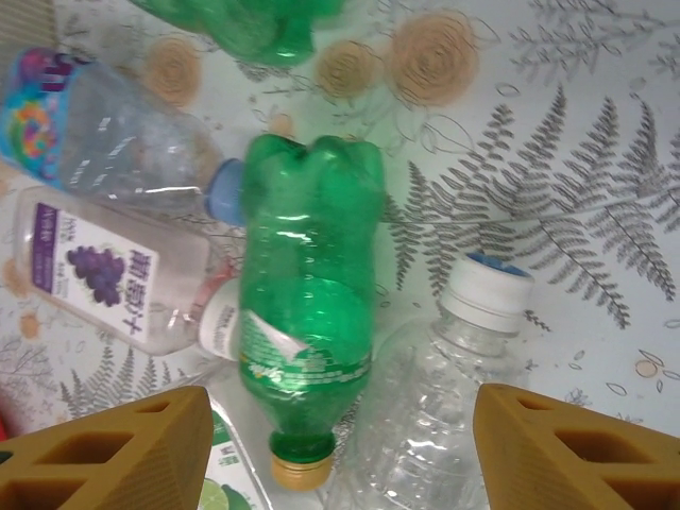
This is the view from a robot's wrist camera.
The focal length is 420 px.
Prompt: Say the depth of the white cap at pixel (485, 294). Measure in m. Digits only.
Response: 0.148

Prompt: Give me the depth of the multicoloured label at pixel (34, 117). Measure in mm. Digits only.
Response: 209

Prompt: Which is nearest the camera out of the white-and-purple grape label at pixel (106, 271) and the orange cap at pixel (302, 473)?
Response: orange cap

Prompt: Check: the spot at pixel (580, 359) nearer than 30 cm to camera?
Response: yes

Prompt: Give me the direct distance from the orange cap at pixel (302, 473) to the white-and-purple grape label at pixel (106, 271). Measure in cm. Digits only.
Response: 14.5

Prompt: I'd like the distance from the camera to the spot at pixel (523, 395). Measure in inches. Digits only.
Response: 3.3

